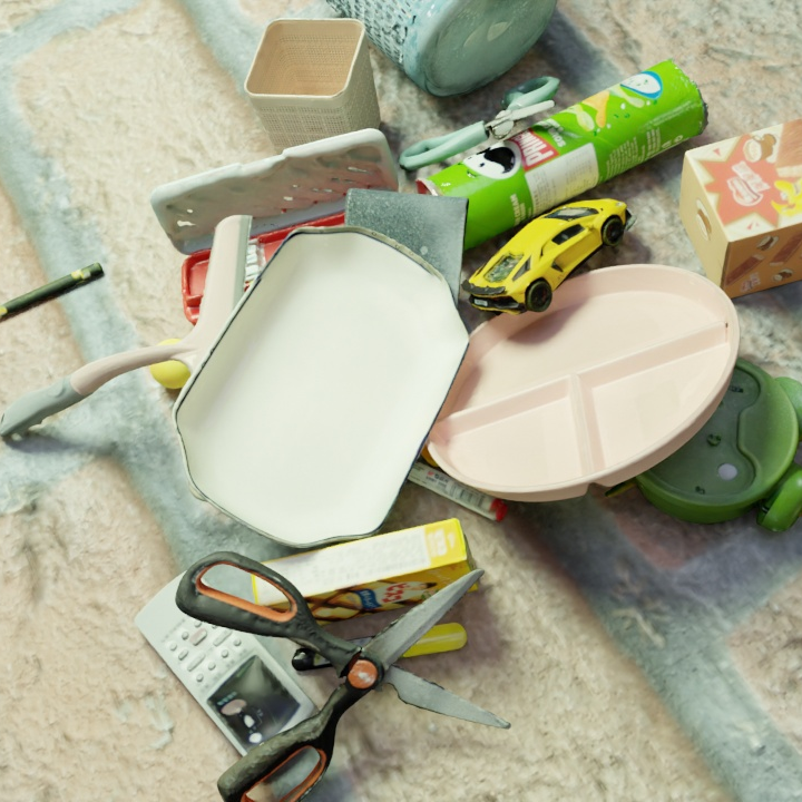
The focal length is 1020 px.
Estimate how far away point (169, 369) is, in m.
0.807
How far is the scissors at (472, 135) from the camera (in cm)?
86.3
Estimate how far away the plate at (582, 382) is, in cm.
71.6
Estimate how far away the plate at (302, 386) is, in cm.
72.4
